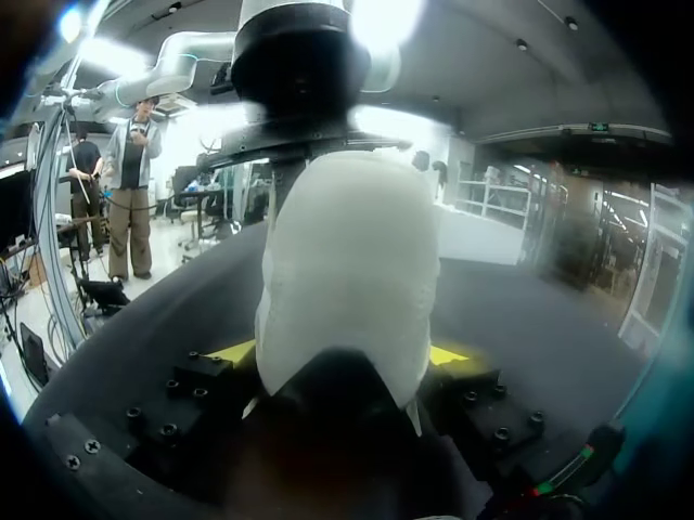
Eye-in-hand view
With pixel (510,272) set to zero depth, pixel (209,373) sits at -13.8 in.
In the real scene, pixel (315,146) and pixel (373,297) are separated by 4.0 in, point to point.
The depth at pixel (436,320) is 8.3 in.
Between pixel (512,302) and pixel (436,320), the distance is 6.5 in.
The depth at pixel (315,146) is 5.0 in.
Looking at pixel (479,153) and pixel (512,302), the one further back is pixel (479,153).
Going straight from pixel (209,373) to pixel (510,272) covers 21.8 in.
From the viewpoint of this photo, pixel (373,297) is 2.9 in away.
